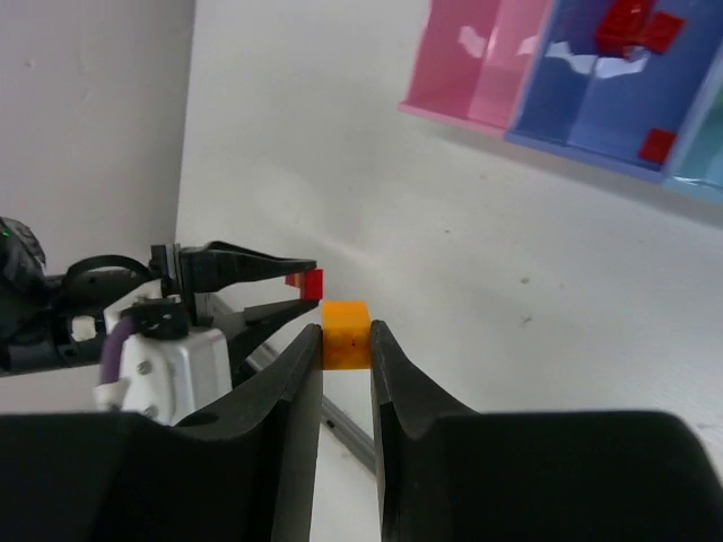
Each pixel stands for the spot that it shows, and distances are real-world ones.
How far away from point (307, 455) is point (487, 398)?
26.5cm

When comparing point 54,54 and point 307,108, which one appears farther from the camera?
point 54,54

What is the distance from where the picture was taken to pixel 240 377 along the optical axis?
1.767ft

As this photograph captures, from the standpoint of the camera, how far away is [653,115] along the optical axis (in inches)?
9.32

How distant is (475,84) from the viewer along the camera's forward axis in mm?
304

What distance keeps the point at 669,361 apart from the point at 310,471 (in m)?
0.236

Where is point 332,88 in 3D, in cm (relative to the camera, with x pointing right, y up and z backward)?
(-2.9, 17.1, -40.9)

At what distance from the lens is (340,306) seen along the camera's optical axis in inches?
6.09

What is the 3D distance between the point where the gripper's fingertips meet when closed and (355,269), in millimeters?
267

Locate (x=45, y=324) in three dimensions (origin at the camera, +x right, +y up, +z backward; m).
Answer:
(-0.173, -0.027, -0.240)

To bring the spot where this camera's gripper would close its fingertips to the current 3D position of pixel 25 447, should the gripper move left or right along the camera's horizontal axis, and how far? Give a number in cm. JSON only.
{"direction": "left", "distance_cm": 2.0}

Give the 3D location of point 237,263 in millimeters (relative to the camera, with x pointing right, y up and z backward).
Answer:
(-77, 6, -274)

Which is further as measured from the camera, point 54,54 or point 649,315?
point 54,54

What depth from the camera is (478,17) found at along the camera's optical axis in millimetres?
278

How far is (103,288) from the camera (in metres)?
0.254

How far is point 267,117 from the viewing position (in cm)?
48.5

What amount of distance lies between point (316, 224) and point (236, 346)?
20.2 cm

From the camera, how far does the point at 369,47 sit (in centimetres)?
37.3

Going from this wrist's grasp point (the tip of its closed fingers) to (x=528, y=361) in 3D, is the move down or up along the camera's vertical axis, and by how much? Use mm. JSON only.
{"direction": "down", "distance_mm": 41}

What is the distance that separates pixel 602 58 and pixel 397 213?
178 mm

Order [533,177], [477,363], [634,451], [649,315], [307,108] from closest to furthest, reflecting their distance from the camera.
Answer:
[634,451]
[649,315]
[533,177]
[477,363]
[307,108]

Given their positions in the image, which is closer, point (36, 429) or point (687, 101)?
point (36, 429)

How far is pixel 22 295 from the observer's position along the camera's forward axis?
8.31 inches

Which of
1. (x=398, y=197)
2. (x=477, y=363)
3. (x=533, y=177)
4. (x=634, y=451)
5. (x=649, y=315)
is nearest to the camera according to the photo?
(x=634, y=451)

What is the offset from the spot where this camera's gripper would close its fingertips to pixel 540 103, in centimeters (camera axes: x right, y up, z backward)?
(9.7, 10.8, -8.0)

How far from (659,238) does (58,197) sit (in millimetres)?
716

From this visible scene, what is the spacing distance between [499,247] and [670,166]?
0.457 feet
